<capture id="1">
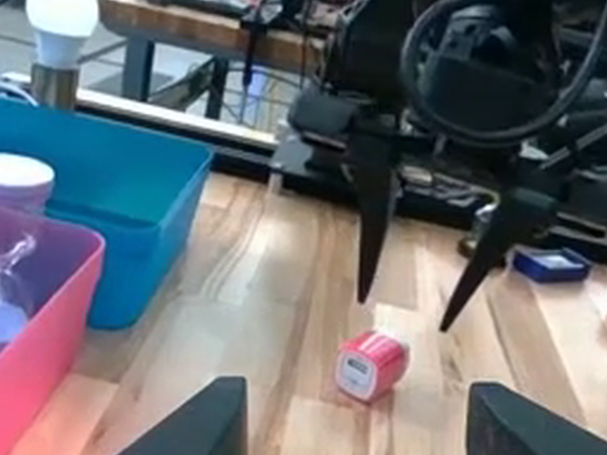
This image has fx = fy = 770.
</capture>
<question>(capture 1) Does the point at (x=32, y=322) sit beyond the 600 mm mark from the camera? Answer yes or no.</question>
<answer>no</answer>
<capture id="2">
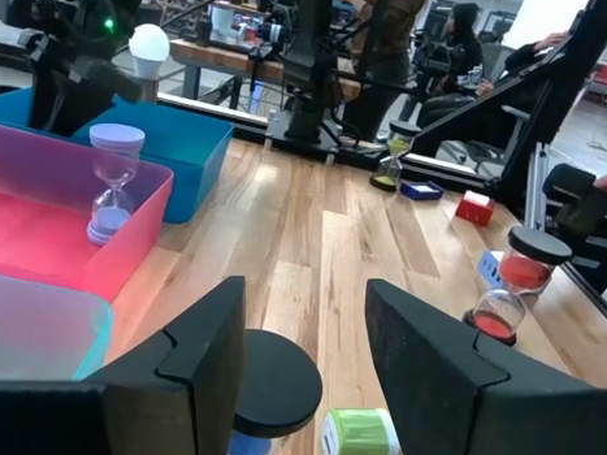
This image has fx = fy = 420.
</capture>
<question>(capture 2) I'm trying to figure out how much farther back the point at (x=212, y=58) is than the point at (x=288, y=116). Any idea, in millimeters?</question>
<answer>Close to 952 mm.</answer>
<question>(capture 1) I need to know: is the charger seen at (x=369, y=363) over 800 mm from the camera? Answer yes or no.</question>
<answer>no</answer>
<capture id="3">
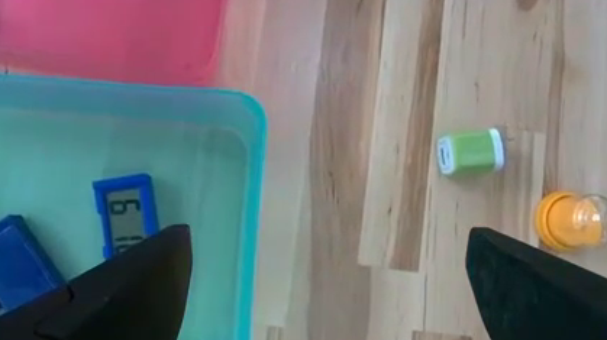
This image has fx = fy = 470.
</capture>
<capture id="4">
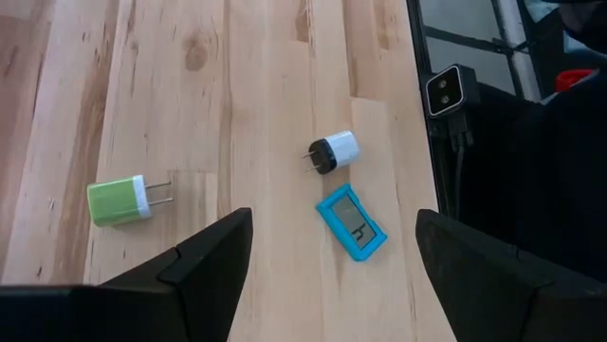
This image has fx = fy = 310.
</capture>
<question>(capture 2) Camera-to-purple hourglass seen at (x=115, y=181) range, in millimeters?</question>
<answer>Around 354 mm.</answer>
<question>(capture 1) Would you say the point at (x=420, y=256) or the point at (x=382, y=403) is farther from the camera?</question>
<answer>Looks like the point at (x=420, y=256).</answer>
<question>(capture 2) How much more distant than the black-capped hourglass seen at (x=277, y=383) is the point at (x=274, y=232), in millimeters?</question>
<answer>Around 310 mm deeper.</answer>
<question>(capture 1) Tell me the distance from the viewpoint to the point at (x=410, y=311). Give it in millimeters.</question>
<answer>Roughly 551 mm from the viewpoint.</answer>
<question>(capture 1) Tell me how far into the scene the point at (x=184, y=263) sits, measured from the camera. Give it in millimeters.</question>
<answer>Roughly 543 mm.</answer>
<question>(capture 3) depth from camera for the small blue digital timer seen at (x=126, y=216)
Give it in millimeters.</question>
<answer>Roughly 296 mm from the viewpoint.</answer>
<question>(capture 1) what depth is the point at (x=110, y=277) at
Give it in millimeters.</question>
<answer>That's 432 mm.</answer>
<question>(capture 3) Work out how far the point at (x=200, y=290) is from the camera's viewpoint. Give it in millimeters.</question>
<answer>The camera is 310 mm from the point at (x=200, y=290).</answer>
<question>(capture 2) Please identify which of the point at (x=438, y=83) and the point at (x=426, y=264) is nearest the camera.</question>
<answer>Should be the point at (x=426, y=264).</answer>
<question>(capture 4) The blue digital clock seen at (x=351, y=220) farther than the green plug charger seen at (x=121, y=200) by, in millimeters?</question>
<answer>The blue digital clock seen at (x=351, y=220) is farther by 73 mm.</answer>
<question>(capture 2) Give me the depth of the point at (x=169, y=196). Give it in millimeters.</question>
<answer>Roughly 414 mm.</answer>
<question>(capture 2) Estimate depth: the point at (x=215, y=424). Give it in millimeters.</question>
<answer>Maybe 72 mm.</answer>
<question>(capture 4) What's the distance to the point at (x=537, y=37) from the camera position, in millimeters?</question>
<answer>Maybe 1935 mm.</answer>
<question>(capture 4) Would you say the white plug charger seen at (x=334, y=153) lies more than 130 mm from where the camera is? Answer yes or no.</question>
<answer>yes</answer>
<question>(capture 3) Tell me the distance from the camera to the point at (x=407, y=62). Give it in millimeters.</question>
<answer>Around 347 mm.</answer>
